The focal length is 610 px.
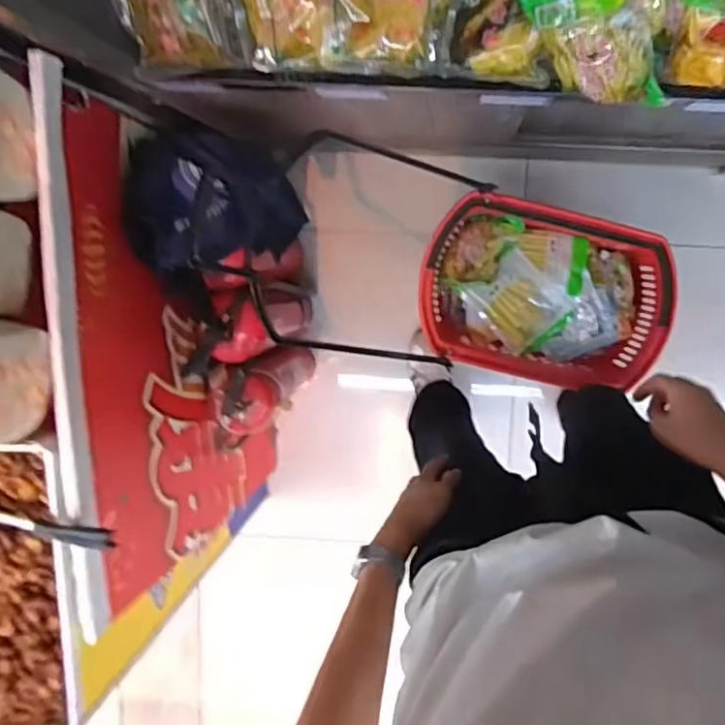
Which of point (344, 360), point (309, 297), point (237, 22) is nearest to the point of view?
point (237, 22)

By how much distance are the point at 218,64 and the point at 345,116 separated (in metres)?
0.298

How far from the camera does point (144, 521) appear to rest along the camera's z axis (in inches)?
39.65

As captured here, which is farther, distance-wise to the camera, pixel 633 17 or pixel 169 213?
pixel 169 213

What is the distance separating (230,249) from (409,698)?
77.0 cm

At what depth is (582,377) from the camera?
117.5 cm

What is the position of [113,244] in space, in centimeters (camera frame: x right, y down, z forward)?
(-35.2, -17.6, 93.7)

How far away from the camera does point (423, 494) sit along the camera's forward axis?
687 millimetres

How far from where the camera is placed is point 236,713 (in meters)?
1.909

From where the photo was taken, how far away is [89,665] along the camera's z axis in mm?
874

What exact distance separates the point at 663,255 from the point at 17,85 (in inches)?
39.31

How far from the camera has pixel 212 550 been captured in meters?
1.304

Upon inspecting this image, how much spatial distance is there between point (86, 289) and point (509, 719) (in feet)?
2.386

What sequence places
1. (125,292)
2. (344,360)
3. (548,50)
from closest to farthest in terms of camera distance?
(548,50) < (125,292) < (344,360)

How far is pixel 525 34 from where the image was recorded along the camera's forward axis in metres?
0.759

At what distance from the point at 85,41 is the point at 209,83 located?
18.9 cm

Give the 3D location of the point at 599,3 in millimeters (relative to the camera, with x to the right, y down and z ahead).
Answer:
(289, -437, 686)

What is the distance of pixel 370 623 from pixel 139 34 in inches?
31.48

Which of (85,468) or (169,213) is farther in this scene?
(169,213)

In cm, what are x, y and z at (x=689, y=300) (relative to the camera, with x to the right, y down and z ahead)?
(106.0, -20.2, 182.3)

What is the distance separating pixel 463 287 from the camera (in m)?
1.172

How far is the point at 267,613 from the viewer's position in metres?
1.916
